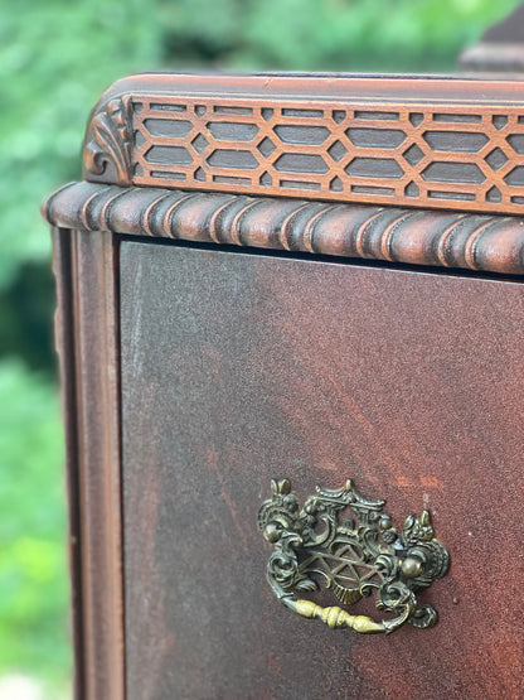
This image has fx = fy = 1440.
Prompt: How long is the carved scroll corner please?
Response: I'd put the carved scroll corner at 49 millimetres.

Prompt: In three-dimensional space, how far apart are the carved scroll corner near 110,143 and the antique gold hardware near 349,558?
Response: My estimate is 270 millimetres.

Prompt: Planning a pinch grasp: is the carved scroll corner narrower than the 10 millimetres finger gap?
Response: No

